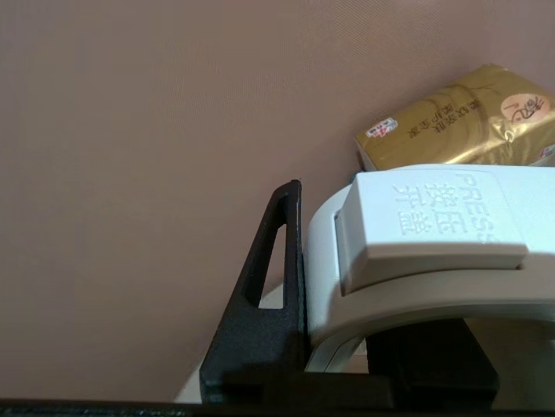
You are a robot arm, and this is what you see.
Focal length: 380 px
Query: Depth reading at pixel (19, 336)?
Result: Roughly 43.2 cm.
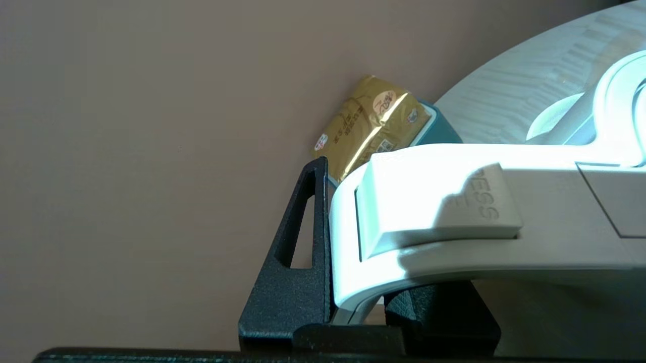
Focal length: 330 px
Query: Depth reading at the gold packet at (371, 125)?
Result: Roughly 39.5 cm.
